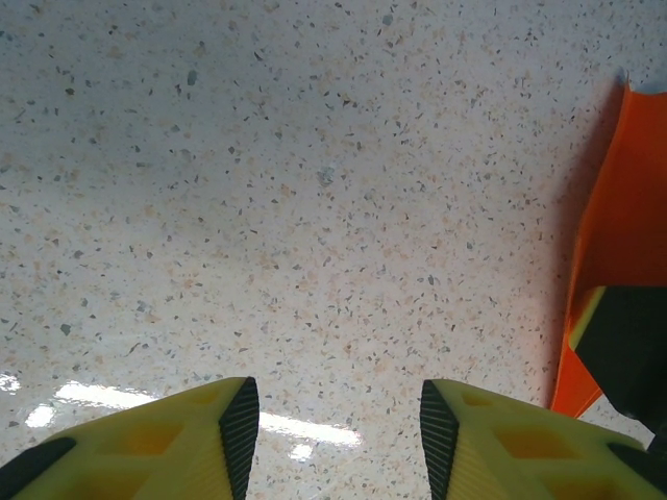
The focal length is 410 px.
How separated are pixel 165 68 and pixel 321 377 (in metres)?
0.14

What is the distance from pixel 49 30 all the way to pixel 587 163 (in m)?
0.25

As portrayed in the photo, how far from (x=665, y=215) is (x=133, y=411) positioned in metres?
0.29

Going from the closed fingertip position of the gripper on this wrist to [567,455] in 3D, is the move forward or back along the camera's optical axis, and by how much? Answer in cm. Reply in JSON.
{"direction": "back", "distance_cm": 3.3}

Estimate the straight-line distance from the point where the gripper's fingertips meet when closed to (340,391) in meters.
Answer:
0.10

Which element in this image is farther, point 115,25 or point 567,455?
point 115,25

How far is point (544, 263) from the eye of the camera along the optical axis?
21.9 cm

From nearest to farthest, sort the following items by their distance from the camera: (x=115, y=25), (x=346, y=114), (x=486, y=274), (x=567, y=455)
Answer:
(x=567, y=455)
(x=115, y=25)
(x=346, y=114)
(x=486, y=274)

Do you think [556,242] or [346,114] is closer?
[346,114]

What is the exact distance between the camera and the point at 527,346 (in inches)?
8.84

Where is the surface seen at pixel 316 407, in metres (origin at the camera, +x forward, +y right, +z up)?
(0.189, -0.008, -0.074)

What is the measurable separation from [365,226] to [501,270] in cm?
8.1

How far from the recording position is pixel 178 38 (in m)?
0.15

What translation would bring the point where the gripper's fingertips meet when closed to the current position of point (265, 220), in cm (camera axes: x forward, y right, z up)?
(7.5, -2.9, 4.6)

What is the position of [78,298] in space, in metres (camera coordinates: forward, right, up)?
(0.151, -0.095, -0.018)

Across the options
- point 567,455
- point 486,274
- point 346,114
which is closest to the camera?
point 567,455

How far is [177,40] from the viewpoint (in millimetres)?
148

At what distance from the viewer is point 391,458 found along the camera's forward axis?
0.21m

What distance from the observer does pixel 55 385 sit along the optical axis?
15.2cm

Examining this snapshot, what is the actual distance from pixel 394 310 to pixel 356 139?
0.08m

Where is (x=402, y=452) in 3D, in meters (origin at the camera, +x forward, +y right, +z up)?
(0.209, 0.036, -0.105)

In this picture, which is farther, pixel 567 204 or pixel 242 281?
pixel 567 204

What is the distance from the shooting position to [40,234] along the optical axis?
5.65 inches

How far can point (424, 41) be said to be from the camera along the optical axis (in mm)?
178

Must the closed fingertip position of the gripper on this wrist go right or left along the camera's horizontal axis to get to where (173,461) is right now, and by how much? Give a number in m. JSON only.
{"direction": "left", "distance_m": 0.024}

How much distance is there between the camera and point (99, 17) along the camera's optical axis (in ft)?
0.46

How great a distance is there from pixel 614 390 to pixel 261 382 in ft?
0.50
